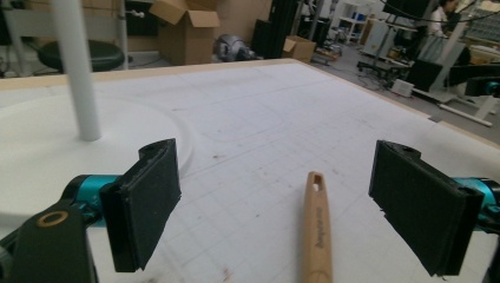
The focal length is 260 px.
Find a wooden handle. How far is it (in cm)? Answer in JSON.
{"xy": [316, 265], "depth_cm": 18.0}
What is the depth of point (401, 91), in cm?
294.6
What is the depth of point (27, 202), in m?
0.19
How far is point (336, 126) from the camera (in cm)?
42.6
